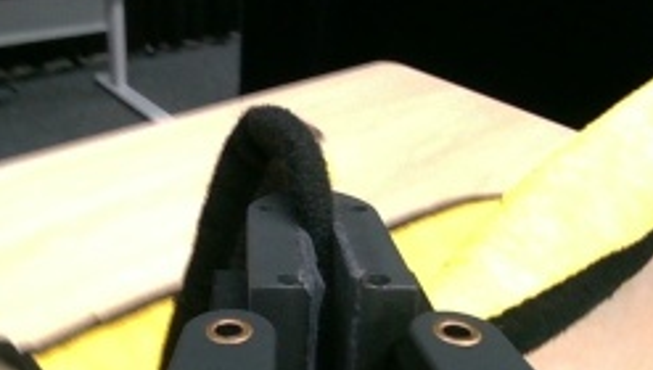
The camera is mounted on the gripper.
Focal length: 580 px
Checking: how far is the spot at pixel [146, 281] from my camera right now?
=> Close to 329 mm.
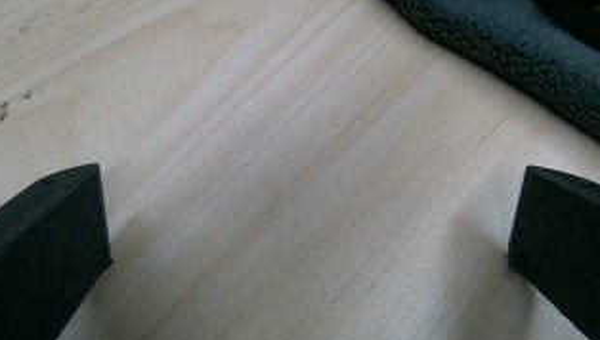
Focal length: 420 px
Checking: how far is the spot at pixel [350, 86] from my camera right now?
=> Close to 118 mm.
